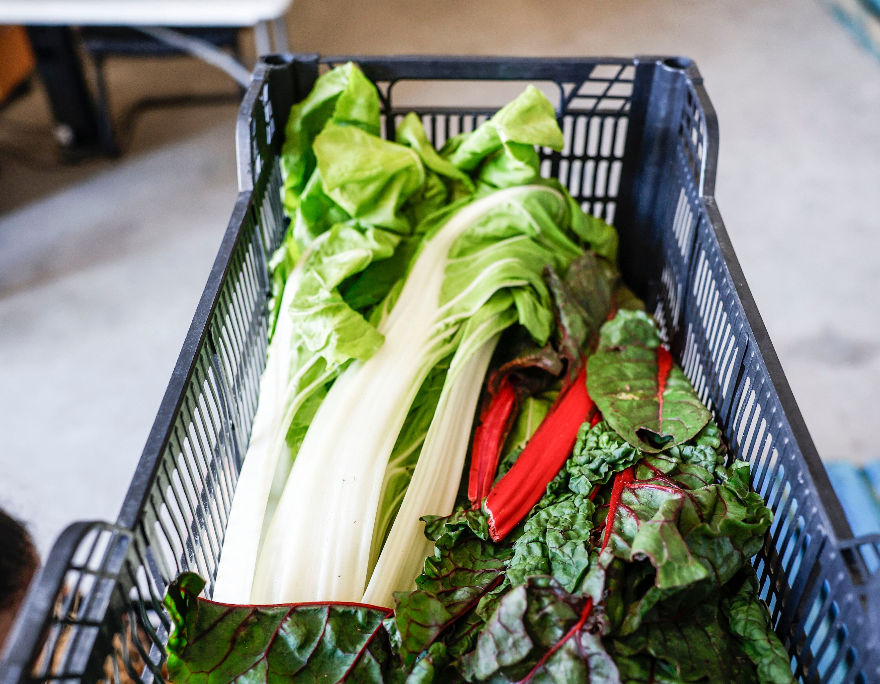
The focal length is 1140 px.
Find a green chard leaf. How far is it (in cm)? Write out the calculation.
Position in the image: (449, 584)
Edges: (410, 665), (482, 515)
Apparent span = √((482 − 410)² + (665 − 515)²) = 166 px
Actual span ≈ 9.0 cm
Depth = focal length × actual span / apparent span = 1140 × 9.0 / 166 = 61.8 cm
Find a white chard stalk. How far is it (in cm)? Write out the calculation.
Position in the image: (366, 443)
Edges: (296, 601), (493, 193)
Apparent span = √((493 − 296)² + (601 − 193)²) = 453 px
Actual span ≈ 27.0 cm
Depth = focal length × actual span / apparent span = 1140 × 27.0 / 453 = 67.9 cm
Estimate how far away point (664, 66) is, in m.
0.781
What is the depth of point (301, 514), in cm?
65.0
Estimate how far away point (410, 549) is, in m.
0.649
